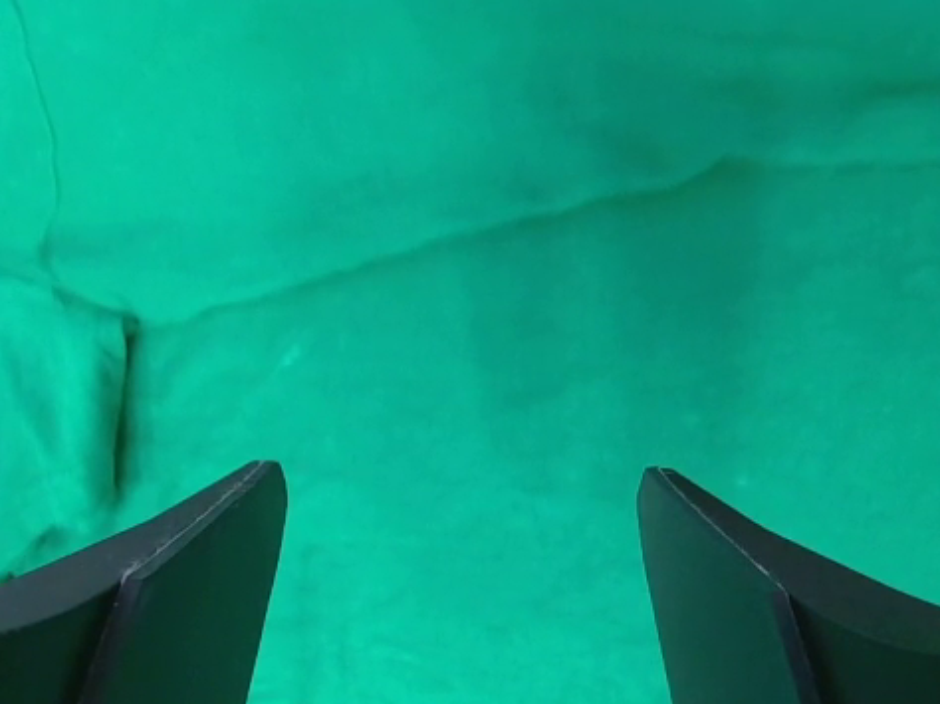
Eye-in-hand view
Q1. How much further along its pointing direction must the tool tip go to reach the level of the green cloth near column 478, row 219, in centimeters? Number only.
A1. 9.8

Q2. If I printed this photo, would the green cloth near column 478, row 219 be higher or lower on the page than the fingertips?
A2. Higher

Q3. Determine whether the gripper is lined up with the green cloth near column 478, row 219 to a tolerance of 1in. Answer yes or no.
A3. Yes

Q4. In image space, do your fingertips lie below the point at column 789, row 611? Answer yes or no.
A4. No

